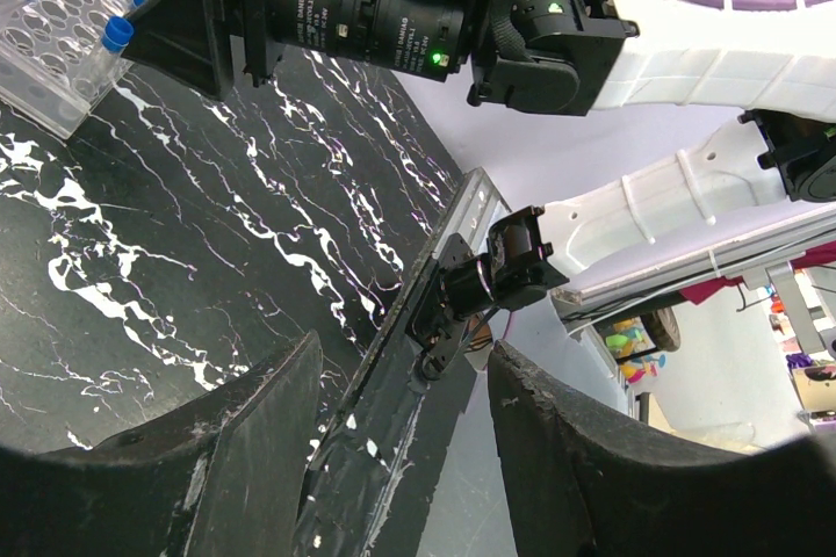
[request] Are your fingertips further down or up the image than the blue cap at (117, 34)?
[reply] down
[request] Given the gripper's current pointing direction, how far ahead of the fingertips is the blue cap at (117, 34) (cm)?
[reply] 19.9 cm
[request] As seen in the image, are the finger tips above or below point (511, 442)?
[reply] above
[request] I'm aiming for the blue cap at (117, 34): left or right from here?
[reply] left
